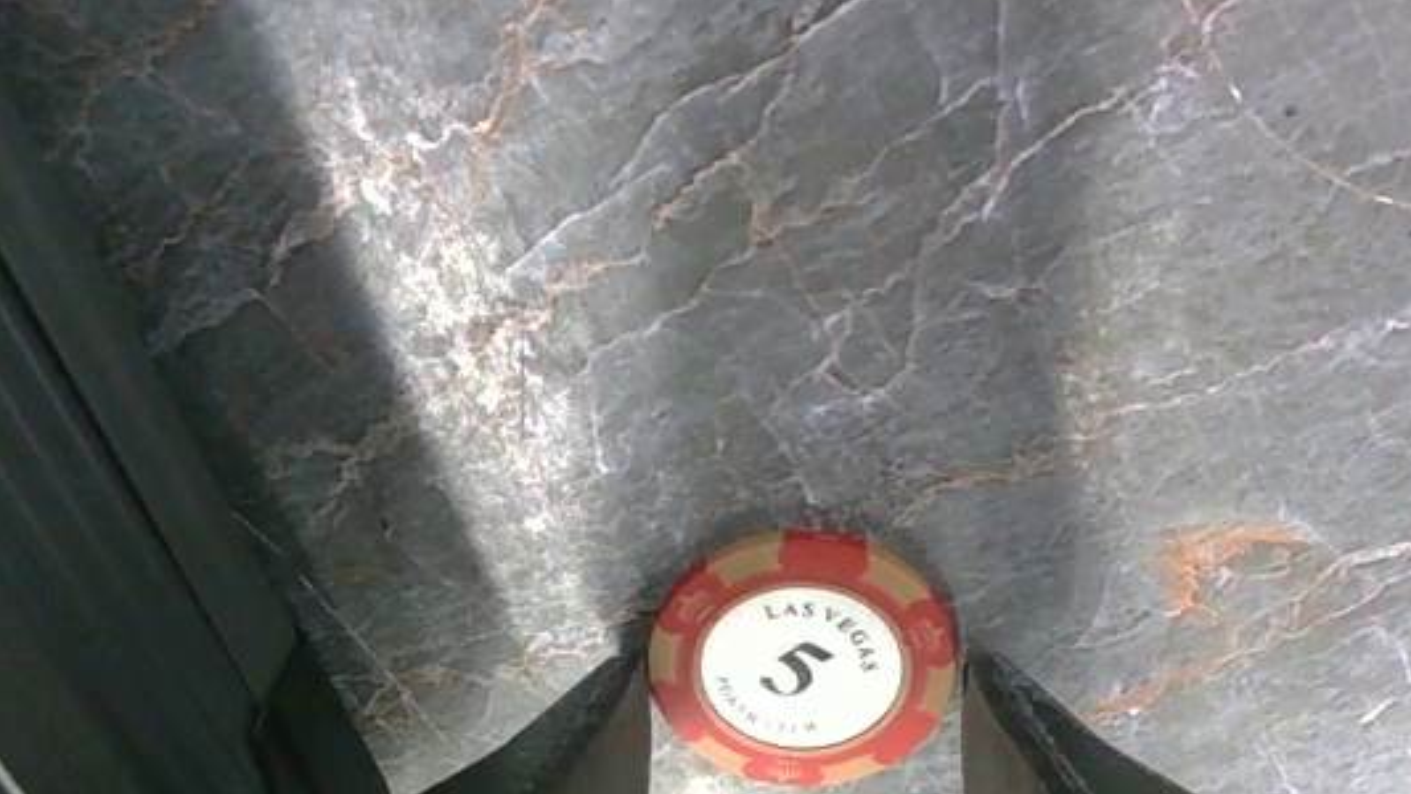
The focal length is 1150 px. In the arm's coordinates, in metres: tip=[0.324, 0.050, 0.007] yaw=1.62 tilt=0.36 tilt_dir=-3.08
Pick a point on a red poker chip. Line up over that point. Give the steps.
Red poker chip: at (800, 641)
Going straight down, the gripper lands at: (802, 674)
Error right in the picture ≈ 0.000 m
Error up in the picture ≈ 0.008 m
Picture right, in the arm's axes = (cos(yaw), sin(yaw)) = (cos(1.62), sin(1.62)) = (-0.049, 0.999)
Picture up, in the arm's axes = (-sin(yaw), cos(yaw)) = (-0.999, -0.049)
Move = error right × picture right + error up × picture up = 0.000 × (-0.049, 0.999) + 0.008 × (-0.999, -0.049) = (-0.008, 0.000) m
Target = tip + move = (0.324, 0.050) + (-0.008, 0.000) = (0.316, 0.050) m
Distance to move = √((-0.008)² + 0.000²) = 0.008 m
Lined up to begin with (within 0.02 m)? 0.008 < 0.02, so yes
